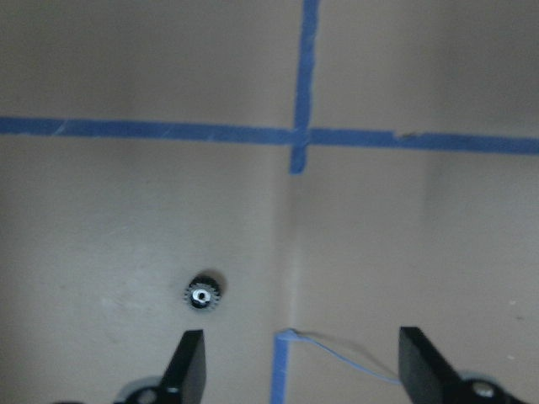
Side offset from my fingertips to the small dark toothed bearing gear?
5.5 centimeters left

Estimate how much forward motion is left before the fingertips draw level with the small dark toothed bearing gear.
8.6 centimeters

